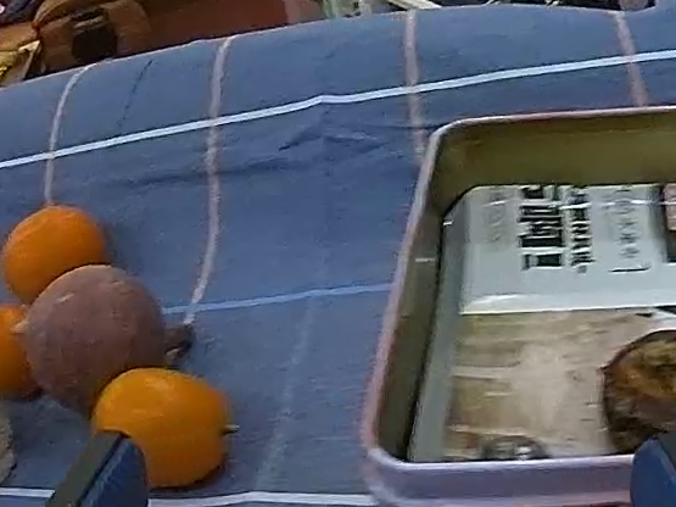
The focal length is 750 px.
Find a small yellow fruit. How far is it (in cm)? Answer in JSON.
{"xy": [169, 414], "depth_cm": 19.6}
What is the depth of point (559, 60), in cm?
29.0
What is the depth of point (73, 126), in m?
0.342
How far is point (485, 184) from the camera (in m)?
0.274
